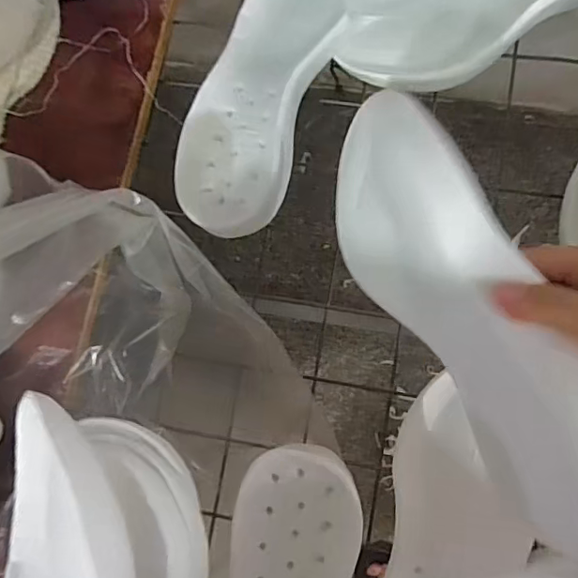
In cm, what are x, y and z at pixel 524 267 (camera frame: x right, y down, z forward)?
(12.7, -1.1, 28.8)

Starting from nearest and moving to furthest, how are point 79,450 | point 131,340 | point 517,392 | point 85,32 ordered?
point 79,450
point 517,392
point 131,340
point 85,32

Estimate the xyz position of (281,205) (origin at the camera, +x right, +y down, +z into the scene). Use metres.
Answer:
(-0.007, -0.073, 0.482)

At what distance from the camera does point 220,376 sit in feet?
1.570

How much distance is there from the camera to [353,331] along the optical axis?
47.7 centimetres

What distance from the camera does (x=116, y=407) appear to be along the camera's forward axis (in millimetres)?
444

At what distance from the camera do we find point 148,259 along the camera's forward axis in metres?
0.454

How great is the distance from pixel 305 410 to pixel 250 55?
31.9cm

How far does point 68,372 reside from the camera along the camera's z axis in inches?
18.47

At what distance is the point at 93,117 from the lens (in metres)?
0.531

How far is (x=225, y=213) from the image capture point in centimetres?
46.9

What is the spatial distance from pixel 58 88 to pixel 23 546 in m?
0.405

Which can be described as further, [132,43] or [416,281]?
[132,43]

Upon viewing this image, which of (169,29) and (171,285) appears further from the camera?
(169,29)

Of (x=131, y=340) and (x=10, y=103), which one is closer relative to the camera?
(x=131, y=340)

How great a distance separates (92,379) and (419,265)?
0.298 m

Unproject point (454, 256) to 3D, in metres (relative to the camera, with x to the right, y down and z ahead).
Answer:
(0.092, -0.018, 0.297)

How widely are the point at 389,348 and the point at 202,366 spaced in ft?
0.551

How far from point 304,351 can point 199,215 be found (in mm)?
151

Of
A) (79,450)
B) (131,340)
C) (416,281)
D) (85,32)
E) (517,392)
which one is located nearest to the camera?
(79,450)

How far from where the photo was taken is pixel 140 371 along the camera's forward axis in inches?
18.25

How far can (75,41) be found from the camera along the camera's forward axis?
1.684 feet

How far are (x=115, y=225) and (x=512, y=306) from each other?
289 millimetres
